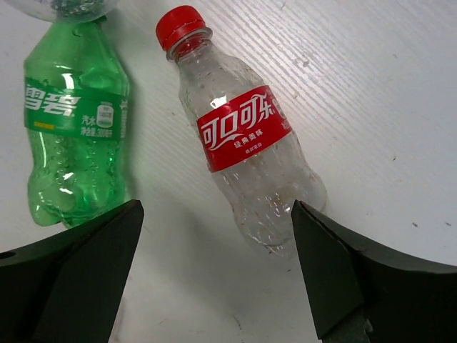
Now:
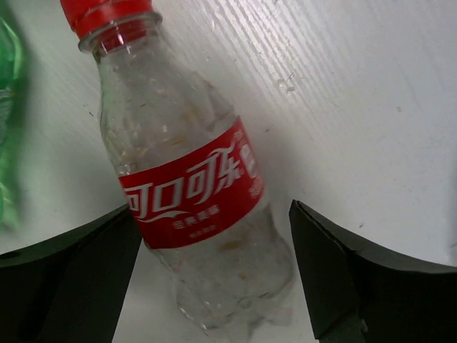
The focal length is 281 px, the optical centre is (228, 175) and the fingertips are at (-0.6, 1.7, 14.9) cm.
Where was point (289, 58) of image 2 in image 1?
[299, 42]
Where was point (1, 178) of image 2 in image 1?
[121, 172]
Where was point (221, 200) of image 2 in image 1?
[262, 126]
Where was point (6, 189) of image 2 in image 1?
[123, 180]
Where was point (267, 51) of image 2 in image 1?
[283, 41]
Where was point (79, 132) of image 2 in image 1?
[166, 128]
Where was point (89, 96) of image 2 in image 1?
[170, 101]
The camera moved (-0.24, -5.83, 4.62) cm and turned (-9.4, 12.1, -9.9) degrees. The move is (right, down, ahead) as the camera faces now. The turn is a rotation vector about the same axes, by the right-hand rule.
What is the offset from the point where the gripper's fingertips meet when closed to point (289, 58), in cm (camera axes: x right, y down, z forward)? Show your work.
Match in image 1: (299, 42)
Lens distortion: small
With the camera's turn undone = (299, 42) rotated by (9.4, -12.1, 9.9) degrees = (269, -2)
Parallax in y = -2 - 58 = -60 px
Pixels from centre = -2 - 175 = -177 px
Depth = (focal length × move down - pixels from centre × move ahead) / parallax = (281 × (-5.83) - (-177) × 4.62) / (-60) = (-1638.23 - (-817.74)) / (-60) = -820.49 / (-60) = 13.7 cm
Right of the camera = (x - centre x) × depth / focal length = (289 - 228) × 13.7 / 281 = 3.0 cm
Down from the camera = (y - centre y) × depth / focal length = (58 - 175) × 13.7 / 281 = -5.7 cm
Offset = (right, down, depth) - fingertips = (3.0, -5.7, 13.7) - (-0.6, 1.7, 14.9) = (3.6, -7.4, -1.2) cm
Between the fingers? no
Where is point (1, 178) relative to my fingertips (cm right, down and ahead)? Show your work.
Match in image 1: (121, 172)
Lens distortion: small
With the camera's turn undone = (121, 172) rotated by (9.4, -12.1, 9.9) degrees = (49, 96)
Parallax in y = 96 - 178 = -82 px
Pixels from centre = 96 - 175 = -79 px
Depth = (focal length × move down - pixels from centre × move ahead) / parallax = (281 × (-5.83) - (-79) × 4.62) / (-82) = (-1638.23 - (-364.98)) / (-82) = -1273.25 / (-82) = 15.5 cm
Right of the camera ≈ -12.8 cm
Down from the camera ≈ 0.1 cm
Offset = (right, down, depth) - fingertips = (-12.8, 0.1, 15.5) - (-0.6, 1.7, 14.9) = (-12.2, -1.6, 0.6) cm
Between the fingers? no
